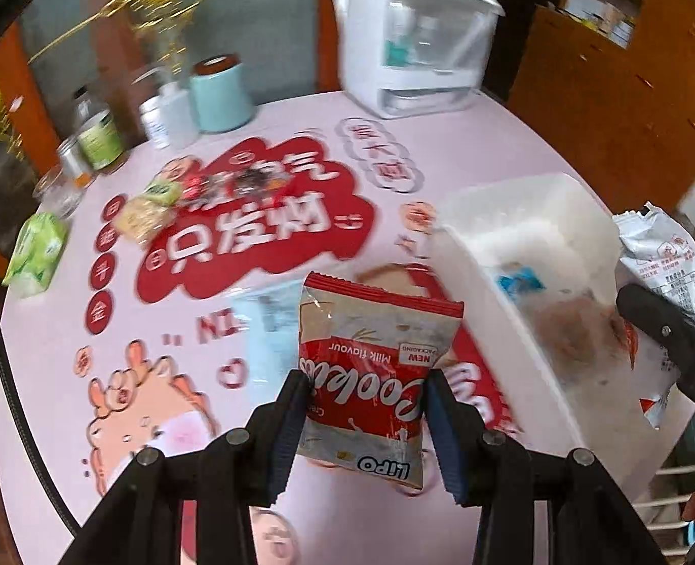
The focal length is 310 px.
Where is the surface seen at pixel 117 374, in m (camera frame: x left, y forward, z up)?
(0.260, 0.268, -0.098)

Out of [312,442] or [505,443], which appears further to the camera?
[312,442]

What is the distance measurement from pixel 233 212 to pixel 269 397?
25.5cm

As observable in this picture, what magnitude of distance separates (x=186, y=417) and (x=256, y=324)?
0.391 feet

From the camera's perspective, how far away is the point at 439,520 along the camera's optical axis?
208 millimetres

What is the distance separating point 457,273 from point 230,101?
47.6 centimetres

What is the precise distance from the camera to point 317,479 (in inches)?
9.07

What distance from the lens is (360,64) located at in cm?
45.1

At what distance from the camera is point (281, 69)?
550mm

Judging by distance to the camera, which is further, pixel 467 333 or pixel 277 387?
pixel 467 333

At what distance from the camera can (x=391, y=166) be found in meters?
0.44

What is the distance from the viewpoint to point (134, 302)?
31.6 cm

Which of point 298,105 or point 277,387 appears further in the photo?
point 298,105

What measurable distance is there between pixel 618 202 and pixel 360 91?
1709 mm

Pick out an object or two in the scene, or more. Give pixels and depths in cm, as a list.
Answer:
- pink table (161, 362): 28.0 cm
- pale blue packet (267, 332): 26.9 cm
- white organiser box (414, 43): 41.5 cm
- teal canister (219, 93): 43.4 cm

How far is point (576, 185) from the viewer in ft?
1.06

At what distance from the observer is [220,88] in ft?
1.40

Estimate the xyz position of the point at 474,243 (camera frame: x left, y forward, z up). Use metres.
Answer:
(-0.158, 0.364, 0.050)
